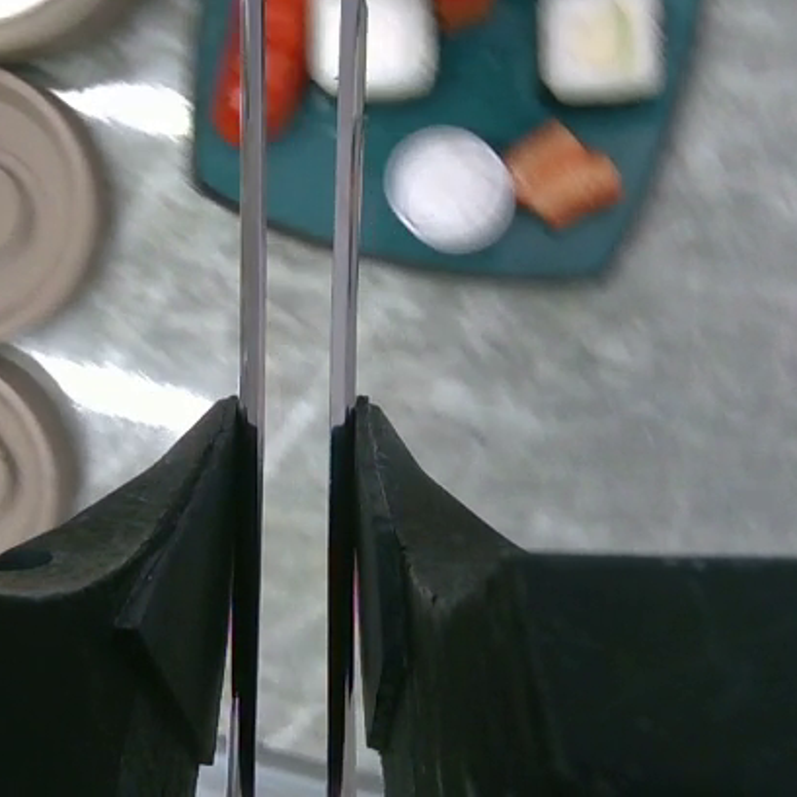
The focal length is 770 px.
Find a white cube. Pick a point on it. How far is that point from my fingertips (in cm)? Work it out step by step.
Where the fingertips would meet: pixel (297, 420), depth ≈ 14.9 cm
White cube: pixel (603, 28), depth ≈ 27.0 cm
Forward = object depth - fingertip depth = 27.0 - 14.9 = 12.1 cm
Right of the fingertips ≈ 10.4 cm
Down from the fingertips ≈ -12.4 cm
Total distance = sqrt(forward^2 + right^2 + down^2) = sqrt(12.1^2 + 10.4^2 + (-12.4)^2) = 20.2 cm
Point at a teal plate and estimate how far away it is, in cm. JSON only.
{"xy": [490, 90], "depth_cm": 29.7}
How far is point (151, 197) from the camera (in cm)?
32.1
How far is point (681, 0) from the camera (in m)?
0.283
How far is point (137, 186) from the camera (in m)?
0.321
